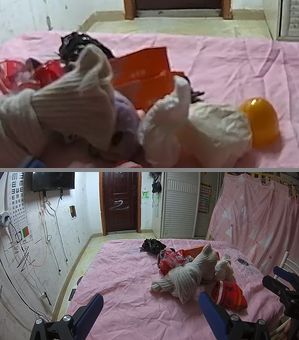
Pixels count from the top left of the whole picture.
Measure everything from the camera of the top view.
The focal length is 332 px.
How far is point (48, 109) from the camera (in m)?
0.223
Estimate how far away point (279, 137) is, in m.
0.269
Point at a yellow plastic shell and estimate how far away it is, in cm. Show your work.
Location: (261, 122)
Endpoints: (254, 98), (270, 146)
Apparent size = √((270 - 254)² + (146 - 98)²) = 51 px
Real size ≈ 4.2 cm
Depth = focal length · real size / apparent size = 332 · 4.2 / 51 = 27.3 cm
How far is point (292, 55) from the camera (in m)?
0.386
